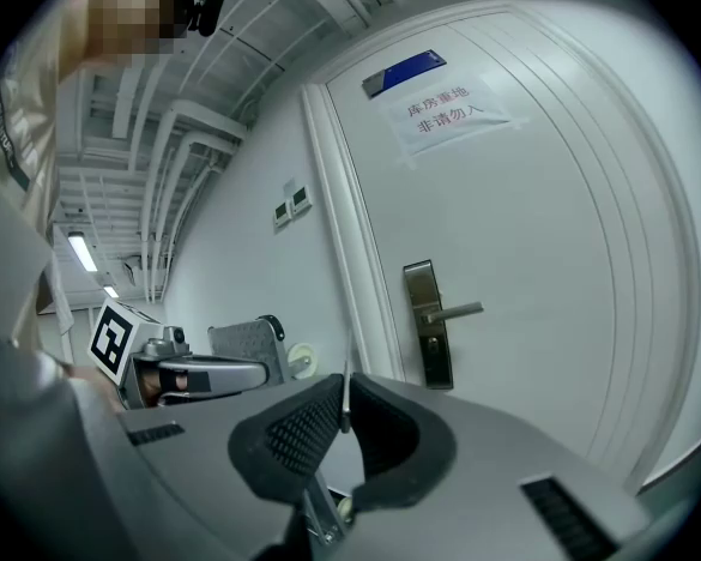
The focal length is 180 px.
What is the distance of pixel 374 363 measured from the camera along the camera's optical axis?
0.48 meters

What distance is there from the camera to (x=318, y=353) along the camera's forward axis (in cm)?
60.8

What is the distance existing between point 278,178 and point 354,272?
0.58m

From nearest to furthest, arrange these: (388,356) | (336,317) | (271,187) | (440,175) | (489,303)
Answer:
(489,303) < (440,175) < (388,356) < (336,317) < (271,187)

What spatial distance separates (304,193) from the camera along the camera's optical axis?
60.9 cm

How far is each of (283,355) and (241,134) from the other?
132.5 centimetres

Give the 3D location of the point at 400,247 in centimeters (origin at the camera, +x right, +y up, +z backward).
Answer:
(13.1, 8.6, -45.8)

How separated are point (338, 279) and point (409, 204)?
0.29 meters

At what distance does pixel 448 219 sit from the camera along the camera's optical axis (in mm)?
393

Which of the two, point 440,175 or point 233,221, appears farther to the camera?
point 233,221

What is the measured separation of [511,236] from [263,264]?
872 mm

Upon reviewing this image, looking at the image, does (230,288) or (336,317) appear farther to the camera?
(230,288)

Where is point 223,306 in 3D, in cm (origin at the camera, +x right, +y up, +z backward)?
(-83.8, -16.8, -104.0)

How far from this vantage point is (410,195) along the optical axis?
0.44 meters

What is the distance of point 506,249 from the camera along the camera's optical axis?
328mm

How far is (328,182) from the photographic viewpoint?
53.5 cm

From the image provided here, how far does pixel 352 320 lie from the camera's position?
19.65 inches

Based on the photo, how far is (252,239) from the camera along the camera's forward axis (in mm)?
817

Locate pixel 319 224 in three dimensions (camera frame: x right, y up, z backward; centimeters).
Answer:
(-10.4, 18.7, -58.8)

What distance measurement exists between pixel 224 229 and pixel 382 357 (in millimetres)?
1189

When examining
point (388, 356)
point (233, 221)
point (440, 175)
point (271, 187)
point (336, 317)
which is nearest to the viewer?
point (440, 175)

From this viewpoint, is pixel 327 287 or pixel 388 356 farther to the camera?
pixel 327 287

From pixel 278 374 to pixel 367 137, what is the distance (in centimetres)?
75.3
